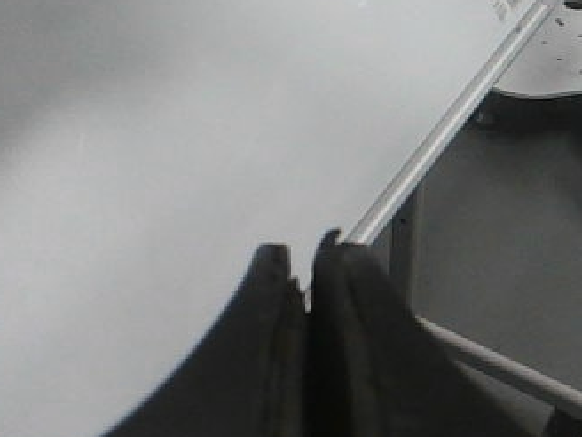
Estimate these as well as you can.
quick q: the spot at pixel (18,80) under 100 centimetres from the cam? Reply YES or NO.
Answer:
YES
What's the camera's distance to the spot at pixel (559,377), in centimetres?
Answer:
Roughly 140.4 centimetres.
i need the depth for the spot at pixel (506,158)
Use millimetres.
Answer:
Roughly 1788 millimetres from the viewpoint.
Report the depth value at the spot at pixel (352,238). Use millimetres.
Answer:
Around 568 millimetres.
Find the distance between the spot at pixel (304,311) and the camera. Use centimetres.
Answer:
11.2 centimetres, roughly.
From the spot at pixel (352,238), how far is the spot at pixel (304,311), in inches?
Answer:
About 18.0 inches apart.
